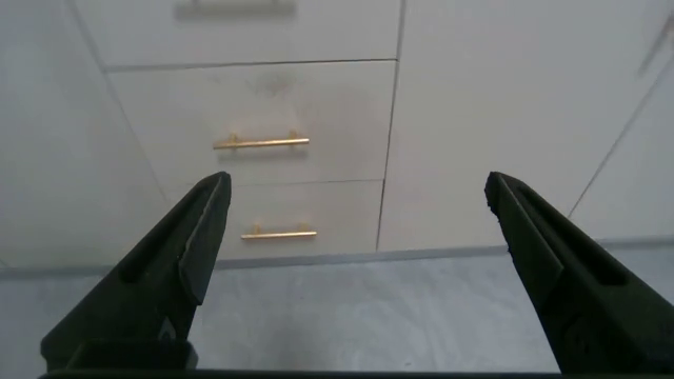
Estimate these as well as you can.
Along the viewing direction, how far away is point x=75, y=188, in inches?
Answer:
Maybe 24.7 in.
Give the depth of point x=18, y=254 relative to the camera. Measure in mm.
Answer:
That's 770 mm.
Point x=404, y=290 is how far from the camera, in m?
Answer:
The camera is 0.804 m from point x=404, y=290.
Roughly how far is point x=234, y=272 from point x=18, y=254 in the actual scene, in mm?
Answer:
Estimated: 478 mm.
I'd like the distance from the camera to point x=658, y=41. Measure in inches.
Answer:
Estimated at 19.5 in.
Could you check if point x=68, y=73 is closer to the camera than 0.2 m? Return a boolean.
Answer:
false
